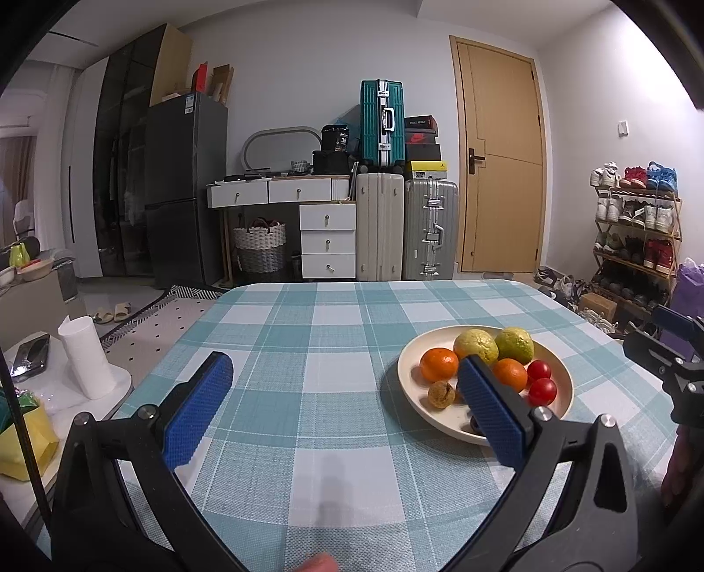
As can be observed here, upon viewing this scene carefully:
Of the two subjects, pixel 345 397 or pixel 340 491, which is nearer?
pixel 340 491

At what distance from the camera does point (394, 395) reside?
249 millimetres

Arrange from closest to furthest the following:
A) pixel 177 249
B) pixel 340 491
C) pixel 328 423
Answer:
pixel 340 491 < pixel 328 423 < pixel 177 249

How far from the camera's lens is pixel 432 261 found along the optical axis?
5.574 feet

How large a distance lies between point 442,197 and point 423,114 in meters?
0.930

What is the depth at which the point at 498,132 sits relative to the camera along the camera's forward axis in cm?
194.5

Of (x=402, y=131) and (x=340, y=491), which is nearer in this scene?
(x=340, y=491)

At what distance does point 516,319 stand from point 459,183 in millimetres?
2026

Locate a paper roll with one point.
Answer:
(86, 357)

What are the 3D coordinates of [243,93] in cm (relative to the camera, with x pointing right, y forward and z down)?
(-89.5, 185.6, -159.5)

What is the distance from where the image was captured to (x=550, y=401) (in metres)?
0.181

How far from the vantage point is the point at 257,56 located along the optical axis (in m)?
1.748

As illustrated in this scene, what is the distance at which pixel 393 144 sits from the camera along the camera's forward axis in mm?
1580

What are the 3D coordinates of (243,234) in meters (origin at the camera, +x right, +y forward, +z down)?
(-0.670, 1.670, -0.273)

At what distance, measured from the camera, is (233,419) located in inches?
8.16

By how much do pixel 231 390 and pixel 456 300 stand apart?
1.352 ft

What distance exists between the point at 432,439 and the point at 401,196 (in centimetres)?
158.1

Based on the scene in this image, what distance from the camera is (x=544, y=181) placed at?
204.8 centimetres
